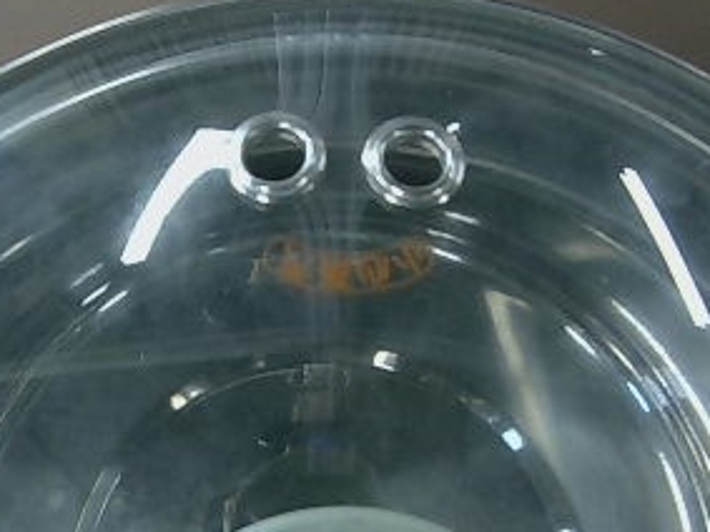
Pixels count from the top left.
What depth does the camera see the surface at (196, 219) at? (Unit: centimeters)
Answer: 20.6 centimeters, roughly.
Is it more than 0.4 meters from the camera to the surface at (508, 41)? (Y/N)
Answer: N
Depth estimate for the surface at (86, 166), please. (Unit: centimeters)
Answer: Somewhere near 19.9 centimeters.
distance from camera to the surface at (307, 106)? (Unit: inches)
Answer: I'd say 7.9 inches.
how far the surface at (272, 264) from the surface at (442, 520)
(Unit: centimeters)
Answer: I get 5.6 centimeters.
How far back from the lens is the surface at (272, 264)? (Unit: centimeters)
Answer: I'd say 21.0 centimeters.
